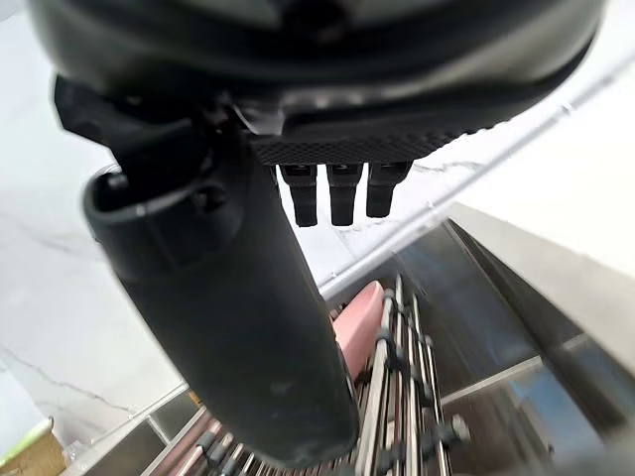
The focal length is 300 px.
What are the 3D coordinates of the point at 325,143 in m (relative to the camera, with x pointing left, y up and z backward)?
(-0.001, 0.023, -0.069)

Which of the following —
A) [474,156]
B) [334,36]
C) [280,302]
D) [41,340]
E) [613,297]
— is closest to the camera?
[334,36]

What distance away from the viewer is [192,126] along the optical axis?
1.93 inches

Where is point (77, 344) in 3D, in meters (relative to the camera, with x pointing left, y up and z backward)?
(0.656, -0.276, -0.804)

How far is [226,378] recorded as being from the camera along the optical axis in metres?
0.063

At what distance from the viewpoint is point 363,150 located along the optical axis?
7.3 cm

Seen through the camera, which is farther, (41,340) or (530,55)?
(41,340)

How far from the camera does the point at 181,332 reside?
5.6 cm

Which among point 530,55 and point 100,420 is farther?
point 100,420

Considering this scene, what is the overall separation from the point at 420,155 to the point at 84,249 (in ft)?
2.908

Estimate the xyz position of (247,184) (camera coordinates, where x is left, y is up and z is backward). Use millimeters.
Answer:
(14, 11, -55)

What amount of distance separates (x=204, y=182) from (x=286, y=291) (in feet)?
0.088

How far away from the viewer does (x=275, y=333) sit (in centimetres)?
6.2

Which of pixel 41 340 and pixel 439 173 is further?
pixel 41 340

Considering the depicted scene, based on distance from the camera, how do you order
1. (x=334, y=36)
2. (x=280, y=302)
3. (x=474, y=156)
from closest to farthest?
(x=334, y=36) → (x=280, y=302) → (x=474, y=156)

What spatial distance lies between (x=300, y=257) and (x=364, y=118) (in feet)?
0.106

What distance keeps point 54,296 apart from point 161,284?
3.323 ft

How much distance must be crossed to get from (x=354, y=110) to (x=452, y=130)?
22 mm

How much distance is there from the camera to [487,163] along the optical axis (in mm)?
449

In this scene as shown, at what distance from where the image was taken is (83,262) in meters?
0.737

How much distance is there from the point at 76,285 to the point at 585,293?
0.971m

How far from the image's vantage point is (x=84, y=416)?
2.851 feet

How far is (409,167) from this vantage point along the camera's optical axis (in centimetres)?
11.4
